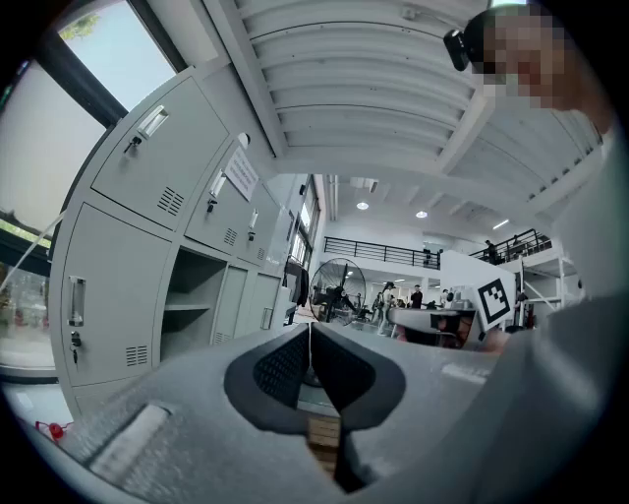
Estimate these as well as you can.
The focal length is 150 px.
The front-to-back separation from the point at x=232, y=288 back to the point at x=401, y=229 is 5.4 metres.
From the lens, the point at x=367, y=262 is about 5.8 metres away.
Of the point at x=300, y=174 and the point at x=333, y=206, the shallower in depth is the point at x=300, y=174.
As the crow flies, the point at x=380, y=234 to the point at x=401, y=229 is 1.0 metres.
The depth of the point at x=380, y=234 is 6.0 metres.
Measured point to point, the point at x=232, y=288 and the point at x=300, y=174 are 2.5 metres apart.
Measured from the camera, the point at x=336, y=253 is 6.0 metres away.
